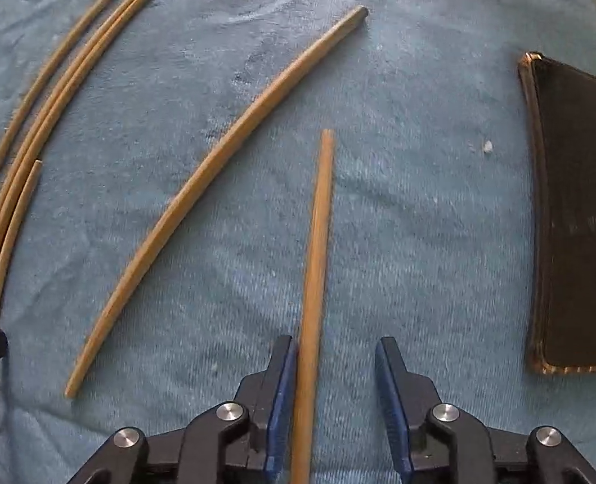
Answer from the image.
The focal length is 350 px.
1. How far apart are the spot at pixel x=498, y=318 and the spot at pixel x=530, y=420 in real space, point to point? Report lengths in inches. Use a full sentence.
Measured in 3D, the distance from the spot at pixel x=498, y=318 to the spot at pixel x=530, y=420 is 2.1 in.
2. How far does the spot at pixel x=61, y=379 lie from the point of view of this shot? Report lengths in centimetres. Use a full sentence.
Seen from the camera, the spot at pixel x=61, y=379 lies at a depth of 13.4 cm.
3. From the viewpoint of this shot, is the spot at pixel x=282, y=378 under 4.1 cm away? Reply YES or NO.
NO.
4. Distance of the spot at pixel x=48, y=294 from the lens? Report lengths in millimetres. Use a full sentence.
In camera coordinates, the spot at pixel x=48, y=294 has a depth of 142 mm.
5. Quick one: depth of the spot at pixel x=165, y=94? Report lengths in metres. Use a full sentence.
The spot at pixel x=165, y=94 lies at roughly 0.154 m from the camera.
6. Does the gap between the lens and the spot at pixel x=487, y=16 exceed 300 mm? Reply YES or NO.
NO.
